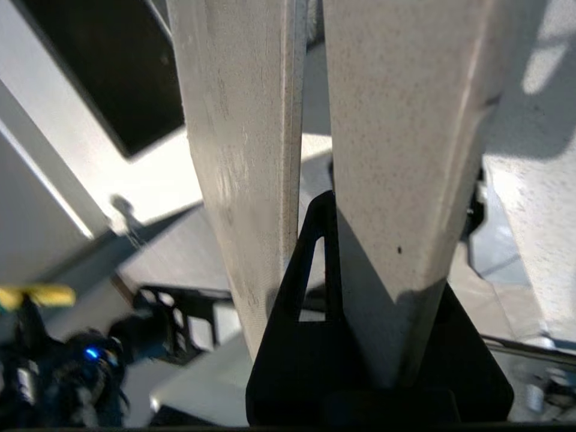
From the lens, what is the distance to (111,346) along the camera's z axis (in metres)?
0.631

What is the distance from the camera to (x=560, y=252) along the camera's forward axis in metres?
0.361

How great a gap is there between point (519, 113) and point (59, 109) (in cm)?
65.3

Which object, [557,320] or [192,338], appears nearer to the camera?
[557,320]

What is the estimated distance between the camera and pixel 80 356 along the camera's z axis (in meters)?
0.584

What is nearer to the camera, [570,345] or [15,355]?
[570,345]

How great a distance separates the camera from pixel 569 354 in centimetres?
39.9

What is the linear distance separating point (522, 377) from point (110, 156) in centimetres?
66.1

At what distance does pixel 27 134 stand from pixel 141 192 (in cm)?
22.8

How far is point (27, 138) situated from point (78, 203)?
0.133 m

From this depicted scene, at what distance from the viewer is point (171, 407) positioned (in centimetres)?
38.9

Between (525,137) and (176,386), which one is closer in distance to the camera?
(525,137)

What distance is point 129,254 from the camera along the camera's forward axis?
816mm

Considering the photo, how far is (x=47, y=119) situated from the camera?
2.206ft

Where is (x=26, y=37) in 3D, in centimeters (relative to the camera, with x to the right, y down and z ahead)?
(-37.7, -25.8, 58.3)

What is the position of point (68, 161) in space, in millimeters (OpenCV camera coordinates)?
(-387, -96, 709)

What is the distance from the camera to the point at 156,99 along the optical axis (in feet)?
2.256

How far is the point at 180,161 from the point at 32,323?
0.300 metres

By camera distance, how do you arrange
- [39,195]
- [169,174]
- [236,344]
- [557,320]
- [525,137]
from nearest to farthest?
1. [525,137]
2. [557,320]
3. [236,344]
4. [169,174]
5. [39,195]

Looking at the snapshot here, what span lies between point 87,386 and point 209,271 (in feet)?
5.216

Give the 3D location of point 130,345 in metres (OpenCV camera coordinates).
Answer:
(-0.261, 0.216, 0.659)

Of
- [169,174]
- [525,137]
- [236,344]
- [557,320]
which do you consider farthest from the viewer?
[169,174]

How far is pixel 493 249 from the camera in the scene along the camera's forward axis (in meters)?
1.051
